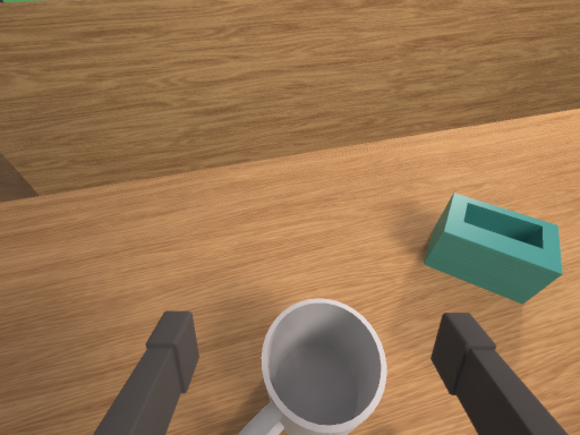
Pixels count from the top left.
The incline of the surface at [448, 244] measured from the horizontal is 90 degrees.
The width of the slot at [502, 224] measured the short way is 0.03 metres.
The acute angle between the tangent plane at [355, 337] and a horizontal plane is 90 degrees.
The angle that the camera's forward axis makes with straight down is 43 degrees.
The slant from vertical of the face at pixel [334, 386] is 90 degrees.
